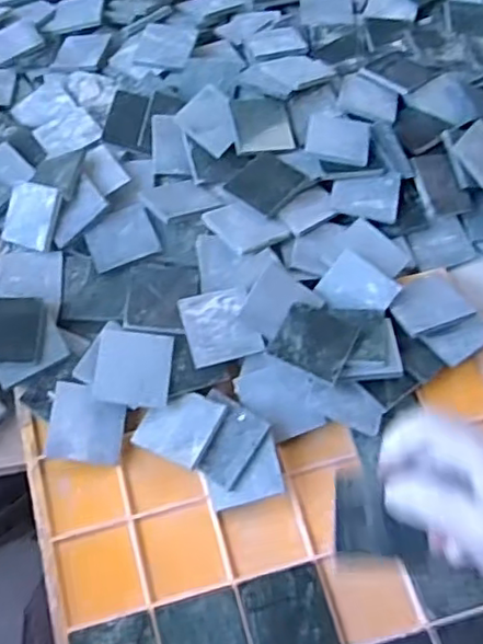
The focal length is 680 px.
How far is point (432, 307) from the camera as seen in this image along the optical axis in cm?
48.6

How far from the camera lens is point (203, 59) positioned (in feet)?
1.897

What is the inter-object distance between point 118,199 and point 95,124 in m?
0.086

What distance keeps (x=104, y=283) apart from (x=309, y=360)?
16.0 centimetres

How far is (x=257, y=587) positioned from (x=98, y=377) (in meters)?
0.165

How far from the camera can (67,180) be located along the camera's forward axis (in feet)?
1.679

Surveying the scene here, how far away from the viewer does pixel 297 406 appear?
466 mm

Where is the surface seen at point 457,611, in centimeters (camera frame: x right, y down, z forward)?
(12.6, 17.0, 43.1)

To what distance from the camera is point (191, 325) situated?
0.464 meters

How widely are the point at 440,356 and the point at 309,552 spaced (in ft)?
0.515

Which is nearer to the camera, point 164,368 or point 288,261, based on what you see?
point 164,368

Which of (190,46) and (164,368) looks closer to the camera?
(164,368)

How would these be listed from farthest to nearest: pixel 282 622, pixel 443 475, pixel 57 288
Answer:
pixel 57 288 → pixel 282 622 → pixel 443 475

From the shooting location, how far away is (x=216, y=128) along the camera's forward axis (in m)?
0.538

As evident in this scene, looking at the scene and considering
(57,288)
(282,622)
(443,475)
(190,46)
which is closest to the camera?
(443,475)

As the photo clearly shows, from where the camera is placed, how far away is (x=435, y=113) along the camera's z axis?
0.572 m

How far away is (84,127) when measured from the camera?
56.7 centimetres

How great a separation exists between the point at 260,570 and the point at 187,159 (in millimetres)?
306

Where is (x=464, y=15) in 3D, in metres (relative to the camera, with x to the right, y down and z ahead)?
(0.216, -0.299, 0.658)

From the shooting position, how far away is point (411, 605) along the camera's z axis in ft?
1.441

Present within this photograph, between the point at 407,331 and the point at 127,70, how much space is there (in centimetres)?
33.8

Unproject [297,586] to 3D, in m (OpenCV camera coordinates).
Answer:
(0.032, 0.159, 0.432)

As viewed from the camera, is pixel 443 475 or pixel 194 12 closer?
pixel 443 475
